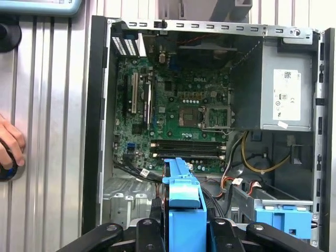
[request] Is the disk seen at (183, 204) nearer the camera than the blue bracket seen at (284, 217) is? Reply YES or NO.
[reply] YES
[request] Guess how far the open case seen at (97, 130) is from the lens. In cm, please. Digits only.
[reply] 29.5
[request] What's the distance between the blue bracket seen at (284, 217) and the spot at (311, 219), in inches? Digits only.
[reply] 1.6
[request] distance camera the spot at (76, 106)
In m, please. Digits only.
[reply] 0.470
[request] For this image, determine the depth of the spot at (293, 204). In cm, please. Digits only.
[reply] 30.9
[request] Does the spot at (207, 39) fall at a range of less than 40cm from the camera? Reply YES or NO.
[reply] YES
